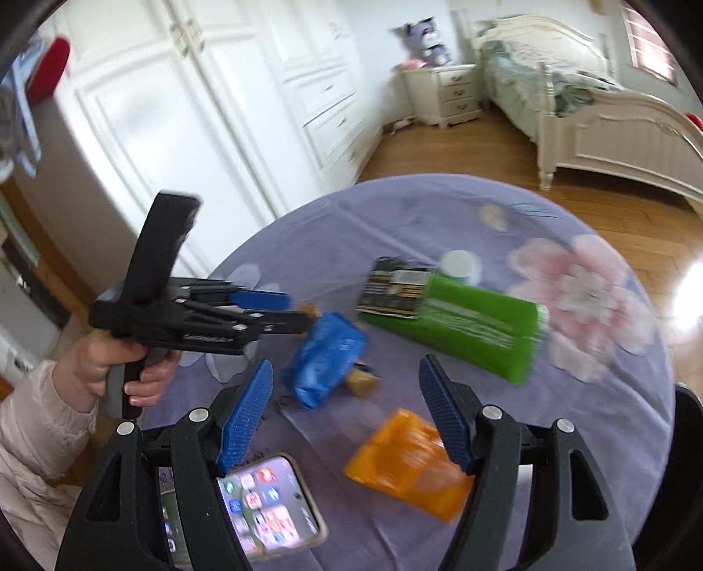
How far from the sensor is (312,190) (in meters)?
1.165

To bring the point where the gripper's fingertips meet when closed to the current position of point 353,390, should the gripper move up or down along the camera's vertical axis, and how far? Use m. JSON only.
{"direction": "down", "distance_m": 0.036}

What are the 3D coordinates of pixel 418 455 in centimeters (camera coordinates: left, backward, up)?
(-4.2, -12.7, -9.1)

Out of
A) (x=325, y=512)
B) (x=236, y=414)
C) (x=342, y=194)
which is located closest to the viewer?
(x=236, y=414)

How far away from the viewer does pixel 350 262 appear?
0.285m

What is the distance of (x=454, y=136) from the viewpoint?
5.979 ft

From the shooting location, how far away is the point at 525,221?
23.8 cm

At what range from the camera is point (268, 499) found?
0.143m

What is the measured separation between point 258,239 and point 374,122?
2.099m

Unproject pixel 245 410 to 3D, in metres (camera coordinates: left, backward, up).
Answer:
(0.035, -0.085, -0.042)

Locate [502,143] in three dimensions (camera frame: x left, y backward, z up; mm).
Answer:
(-1173, -1528, 1101)

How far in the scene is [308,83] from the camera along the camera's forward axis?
103.8 cm

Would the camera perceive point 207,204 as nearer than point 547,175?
Yes

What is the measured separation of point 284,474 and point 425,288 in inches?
7.07

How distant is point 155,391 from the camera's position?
0.595ft

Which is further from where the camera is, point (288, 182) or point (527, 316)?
point (288, 182)

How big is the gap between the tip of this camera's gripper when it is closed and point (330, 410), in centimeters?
8.0

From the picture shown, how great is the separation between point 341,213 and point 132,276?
0.266m

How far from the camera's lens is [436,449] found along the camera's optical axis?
128 millimetres

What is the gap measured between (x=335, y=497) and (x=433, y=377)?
12.2cm

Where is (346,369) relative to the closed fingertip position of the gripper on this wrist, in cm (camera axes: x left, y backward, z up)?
(-0.1, -6.4, -2.0)

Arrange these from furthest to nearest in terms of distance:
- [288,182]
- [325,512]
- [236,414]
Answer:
1. [288,182]
2. [325,512]
3. [236,414]

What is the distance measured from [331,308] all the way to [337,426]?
11.1 cm

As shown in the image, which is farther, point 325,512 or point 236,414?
point 325,512

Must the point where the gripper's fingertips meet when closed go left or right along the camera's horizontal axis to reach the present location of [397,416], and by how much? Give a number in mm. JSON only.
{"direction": "right", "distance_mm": 32}

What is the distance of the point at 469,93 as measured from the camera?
6.008 ft

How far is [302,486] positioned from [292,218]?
0.335 metres
